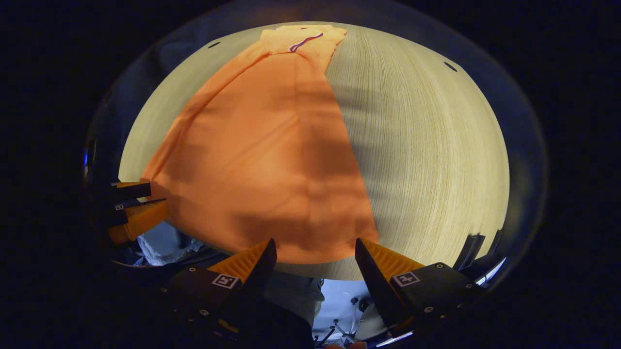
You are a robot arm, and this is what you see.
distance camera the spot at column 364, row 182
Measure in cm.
Along the camera's viewing axis, the spot at column 364, row 182 is 15.3 centimeters out.
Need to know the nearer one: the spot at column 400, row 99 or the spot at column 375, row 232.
Of the spot at column 400, row 99 and the spot at column 375, row 232, nearest the camera position is the spot at column 375, row 232.
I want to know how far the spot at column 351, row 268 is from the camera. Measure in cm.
The spot at column 351, row 268 lies at roughly 14.8 centimeters from the camera.
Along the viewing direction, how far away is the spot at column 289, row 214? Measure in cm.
The depth of the spot at column 289, row 214 is 15.1 centimeters.
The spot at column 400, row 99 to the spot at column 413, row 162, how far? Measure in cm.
Measured in 3D, the distance from the spot at column 400, row 99 to the spot at column 413, row 162 is 10.9 centimeters.
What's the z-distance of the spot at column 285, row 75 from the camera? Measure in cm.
The distance from the camera to the spot at column 285, row 75 is 17.2 centimeters.
